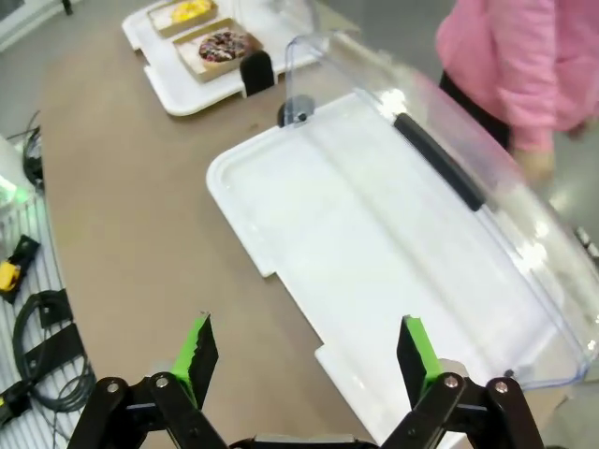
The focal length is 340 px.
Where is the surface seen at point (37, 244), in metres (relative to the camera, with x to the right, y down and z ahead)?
(-0.564, 0.026, 0.573)

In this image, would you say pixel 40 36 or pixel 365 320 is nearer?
pixel 365 320

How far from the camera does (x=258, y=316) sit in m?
0.379

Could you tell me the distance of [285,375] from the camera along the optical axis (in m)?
0.352

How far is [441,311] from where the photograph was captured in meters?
0.373

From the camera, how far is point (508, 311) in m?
0.371

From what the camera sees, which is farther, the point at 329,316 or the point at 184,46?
the point at 184,46

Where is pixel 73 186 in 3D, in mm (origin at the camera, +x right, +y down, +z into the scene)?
(-369, -74, 461)

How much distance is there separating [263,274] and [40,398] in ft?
1.697

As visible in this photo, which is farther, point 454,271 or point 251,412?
point 454,271

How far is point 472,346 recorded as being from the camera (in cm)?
35.3

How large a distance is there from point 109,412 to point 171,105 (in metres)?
0.504

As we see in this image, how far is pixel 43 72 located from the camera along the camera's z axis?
0.660 m

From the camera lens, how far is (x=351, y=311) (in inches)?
14.77

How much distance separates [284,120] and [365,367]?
32.7 centimetres

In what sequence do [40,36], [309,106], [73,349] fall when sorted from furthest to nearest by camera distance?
[40,36] > [73,349] > [309,106]

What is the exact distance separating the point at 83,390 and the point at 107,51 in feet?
2.346

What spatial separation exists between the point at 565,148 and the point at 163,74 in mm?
2269

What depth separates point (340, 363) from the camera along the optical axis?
13.06 inches

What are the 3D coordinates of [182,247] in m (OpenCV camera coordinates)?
(-0.150, 0.019, 0.416)

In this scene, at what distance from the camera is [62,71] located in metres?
0.605

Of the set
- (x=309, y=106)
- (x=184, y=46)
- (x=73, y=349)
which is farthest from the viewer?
(x=184, y=46)

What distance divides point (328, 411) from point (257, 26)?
686 mm
